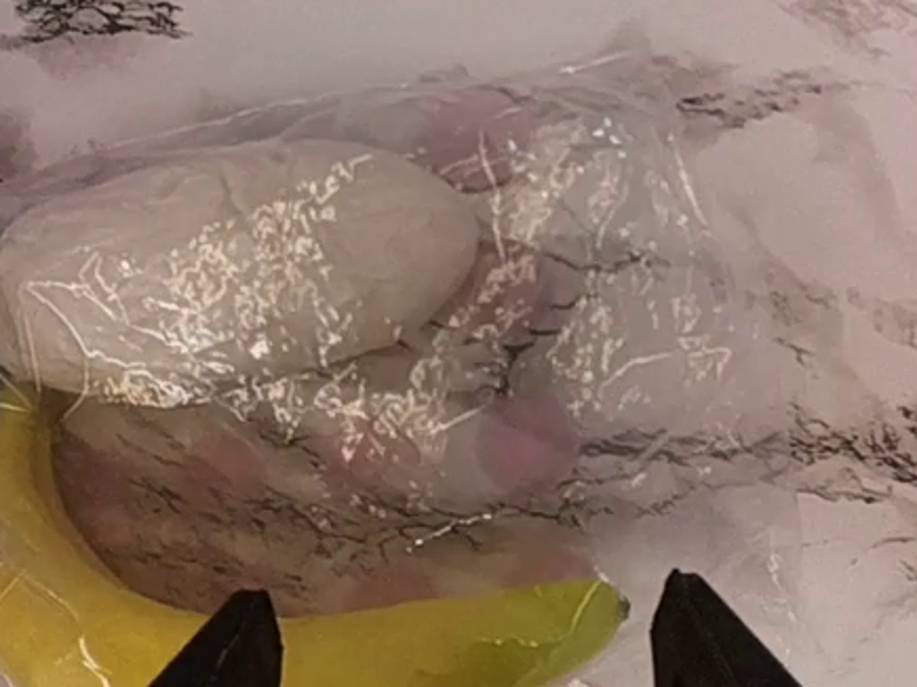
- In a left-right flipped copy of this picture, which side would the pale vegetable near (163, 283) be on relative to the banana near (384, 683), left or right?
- right
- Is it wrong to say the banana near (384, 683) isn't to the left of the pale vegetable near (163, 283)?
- no
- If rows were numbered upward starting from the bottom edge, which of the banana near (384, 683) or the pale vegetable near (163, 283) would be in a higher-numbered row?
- the pale vegetable
